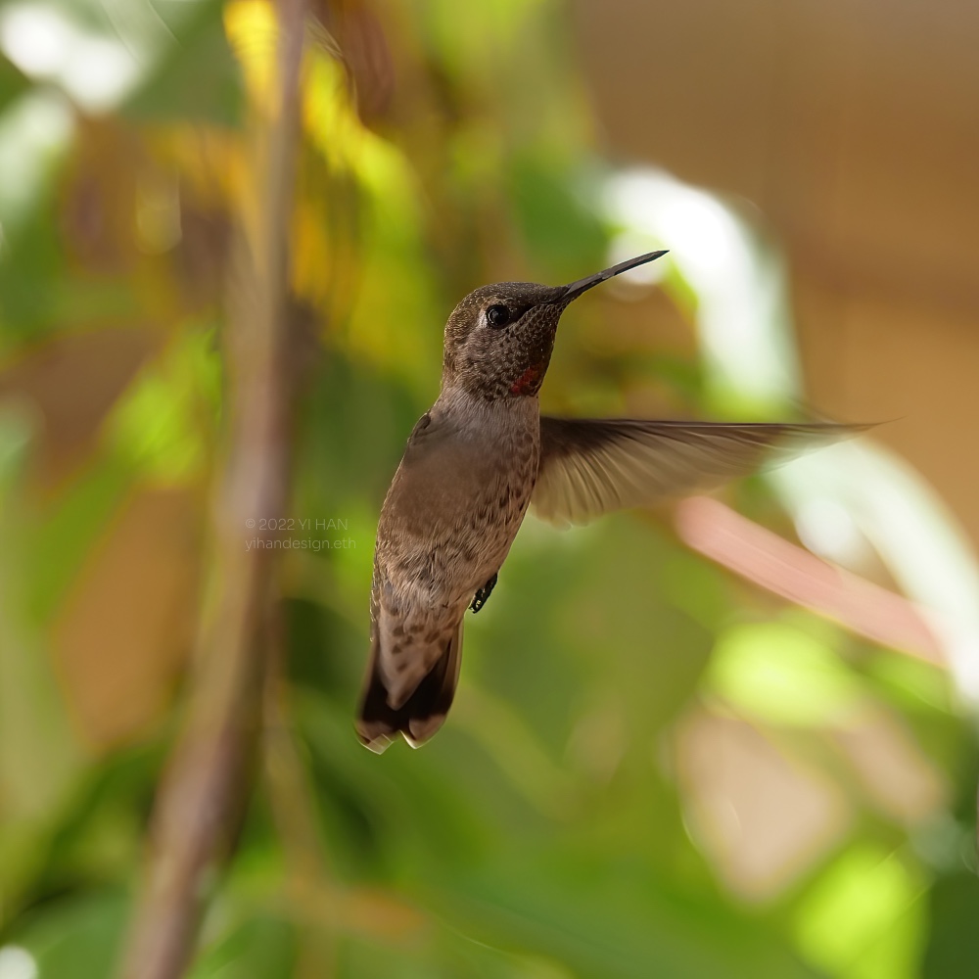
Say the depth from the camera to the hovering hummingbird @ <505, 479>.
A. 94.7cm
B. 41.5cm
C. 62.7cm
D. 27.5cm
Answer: D.
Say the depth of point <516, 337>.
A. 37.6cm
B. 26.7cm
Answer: B.
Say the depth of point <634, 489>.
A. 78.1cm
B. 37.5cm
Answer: B.
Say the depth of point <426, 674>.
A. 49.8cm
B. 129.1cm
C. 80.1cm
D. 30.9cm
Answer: D.
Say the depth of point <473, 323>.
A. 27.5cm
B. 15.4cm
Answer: A.
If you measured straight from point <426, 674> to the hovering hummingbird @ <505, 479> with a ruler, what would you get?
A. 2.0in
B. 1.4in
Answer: A.
